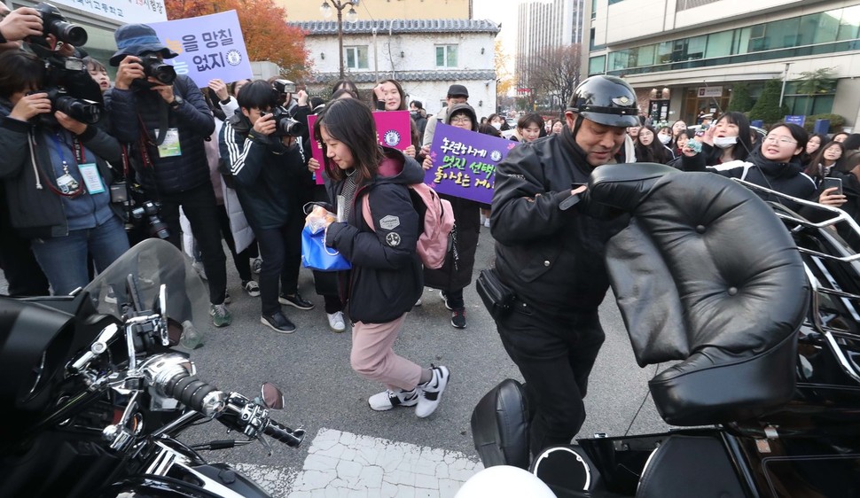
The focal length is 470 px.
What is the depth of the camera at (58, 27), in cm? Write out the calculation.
Edges: (35, 6), (85, 44)
Actual size ≈ 35.9 cm
Size in the image = √((85 − 35)² + (44 − 6)²) = 63 px
Depth = focal length × actual size ÷ size in the image = 470 × 35.9 ÷ 63 = 267.8 cm
